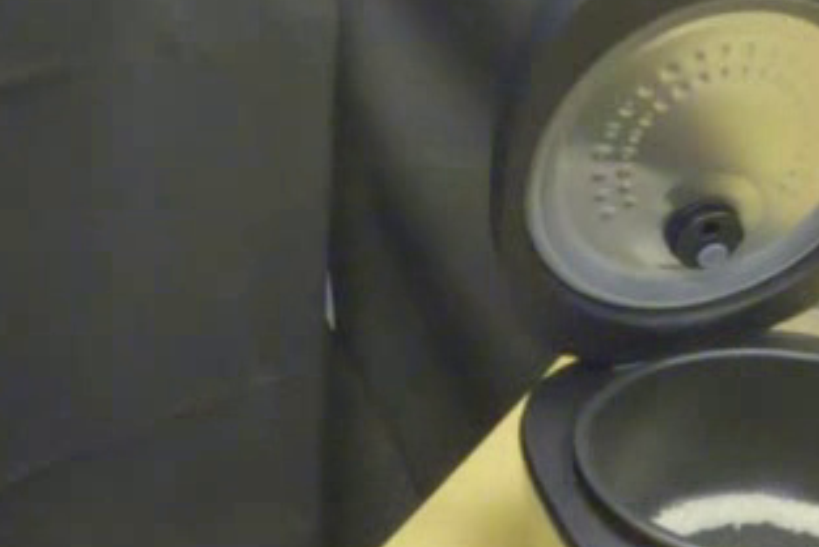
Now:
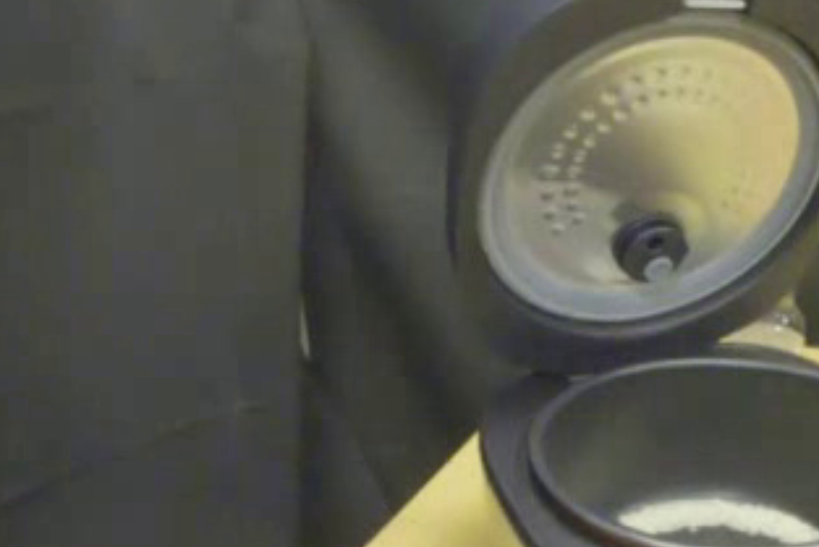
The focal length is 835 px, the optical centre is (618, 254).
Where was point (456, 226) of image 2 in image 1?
[500, 205]
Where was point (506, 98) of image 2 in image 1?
[561, 72]
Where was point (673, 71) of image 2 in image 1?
[737, 48]
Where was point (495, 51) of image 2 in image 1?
[547, 22]
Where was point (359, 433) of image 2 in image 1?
[387, 416]
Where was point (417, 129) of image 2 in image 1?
[456, 101]
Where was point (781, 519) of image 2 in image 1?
out of view
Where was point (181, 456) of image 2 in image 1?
[202, 435]
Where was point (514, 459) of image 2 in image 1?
[557, 454]
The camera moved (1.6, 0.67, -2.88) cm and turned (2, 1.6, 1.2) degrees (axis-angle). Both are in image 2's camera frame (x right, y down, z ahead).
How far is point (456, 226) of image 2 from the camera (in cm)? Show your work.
Same point in image 1: (500, 205)
Lens distortion: small
Corrected for the turn = (500, 205) rotated by (-2, -1.6, -1.2) degrees = (476, 237)
Parallax in x = 476 - 456 = 20 px
Pixels from centre = 476 - 618 = -142 px
Depth = (focal length * move right - pixels from centre * move ahead) / parallax = (835 * 1.6 - (-142) * (-2.88)) / 20 = (1336 - 408.96) / 20 = 927.04 / 20 = 46.4 cm
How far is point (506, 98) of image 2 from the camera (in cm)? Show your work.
Same point in image 1: (561, 72)
Lens distortion: too large to triangulate
Depth by eye ~ 41.5 cm
